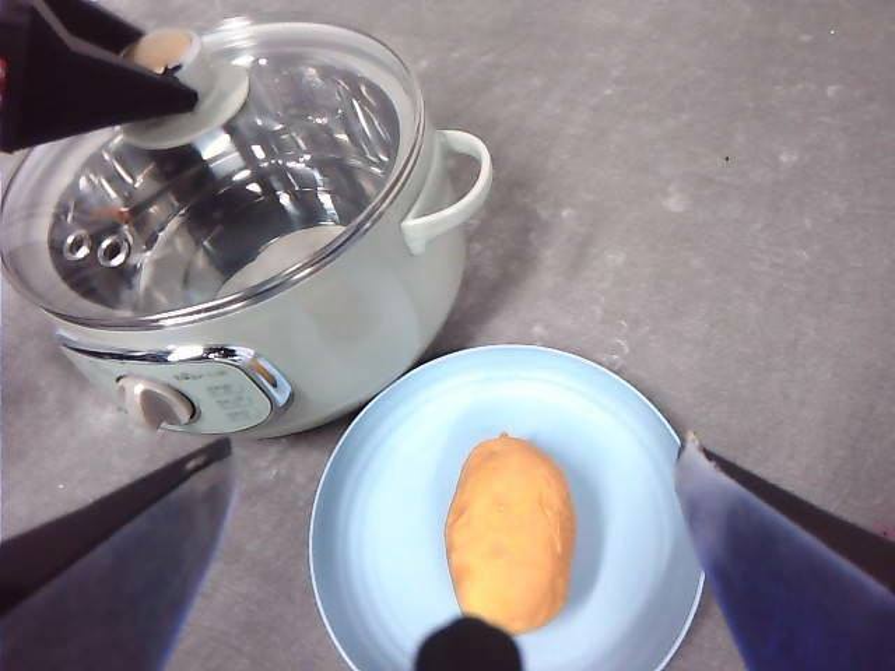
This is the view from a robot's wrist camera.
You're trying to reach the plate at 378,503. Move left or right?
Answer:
Left.
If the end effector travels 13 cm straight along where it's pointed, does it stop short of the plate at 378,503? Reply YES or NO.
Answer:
YES.
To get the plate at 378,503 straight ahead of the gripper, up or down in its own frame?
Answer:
Down.
